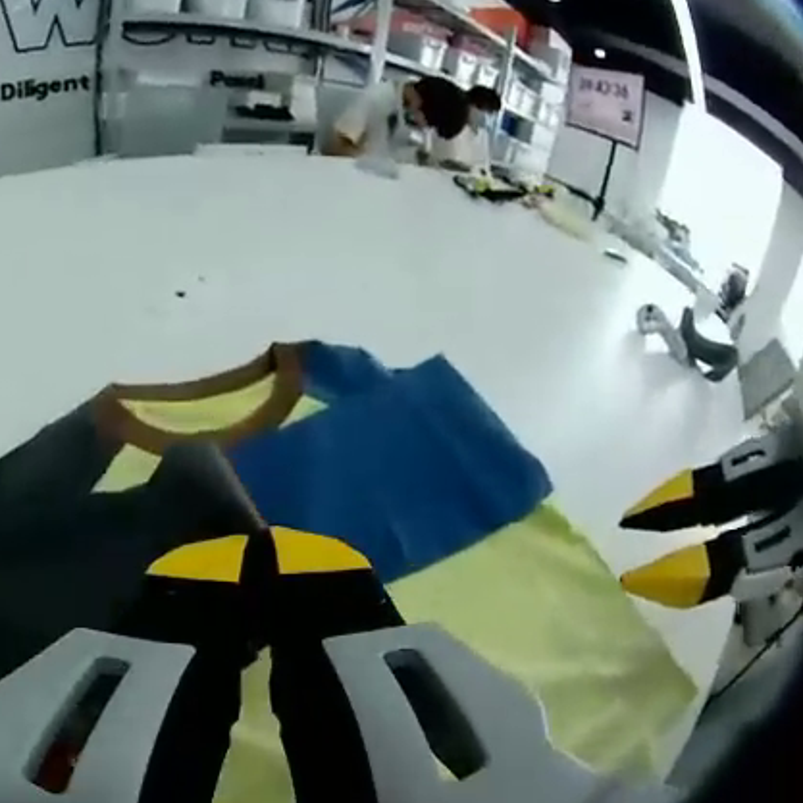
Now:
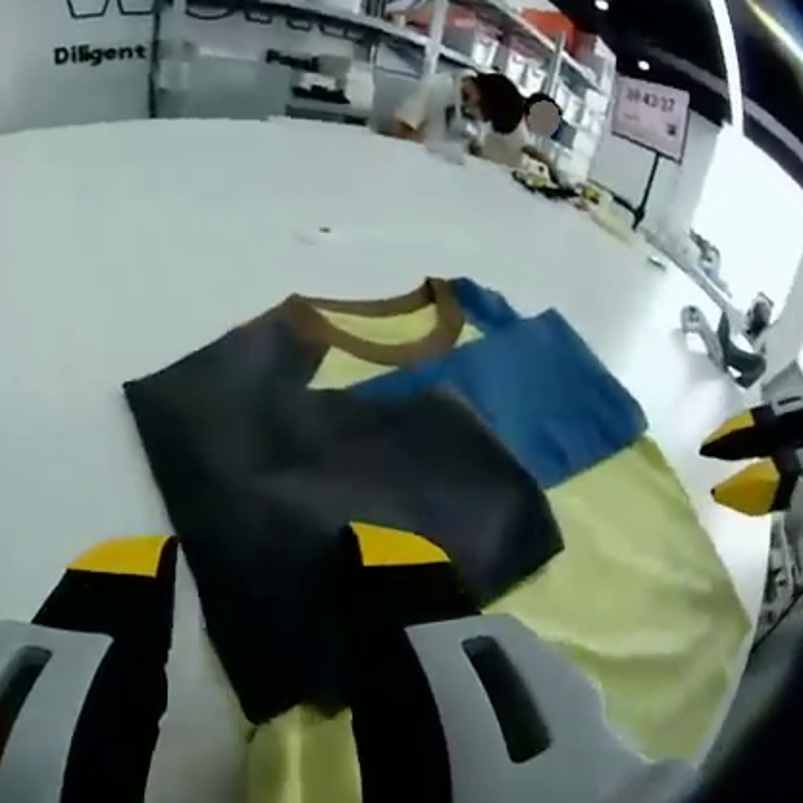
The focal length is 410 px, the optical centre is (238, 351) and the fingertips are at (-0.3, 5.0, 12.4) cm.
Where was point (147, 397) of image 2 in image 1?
out of view
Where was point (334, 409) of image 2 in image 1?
[120, 515]
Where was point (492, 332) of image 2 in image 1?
[340, 400]
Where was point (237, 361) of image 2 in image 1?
[19, 471]
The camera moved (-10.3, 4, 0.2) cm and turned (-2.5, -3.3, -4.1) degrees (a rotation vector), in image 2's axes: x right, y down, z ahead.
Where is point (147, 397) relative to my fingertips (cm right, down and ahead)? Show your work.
Match in image 1: out of view, so can't triangulate
Depth by eye ~ 18.2 cm
Right of the camera ~ -4.2 cm
Down from the camera ~ 2.1 cm
From the fingertips = (right, down, depth) - fingertips = (-4.2, 2.1, 18.2) - (-0.3, 5.0, 12.4) = (-3.9, -2.9, 5.8) cm
Between the fingers? no
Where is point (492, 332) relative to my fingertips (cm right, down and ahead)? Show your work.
Match in image 1: (340, 400)
Lens distortion: too large to triangulate
Depth by eye ~ 25.3 cm
Right of the camera ~ 18.1 cm
Down from the camera ~ -1.4 cm
From the fingertips = (right, down, depth) - fingertips = (18.1, -1.4, 25.3) - (-0.3, 5.0, 12.4) = (18.4, -6.4, 12.9) cm
Between the fingers? no
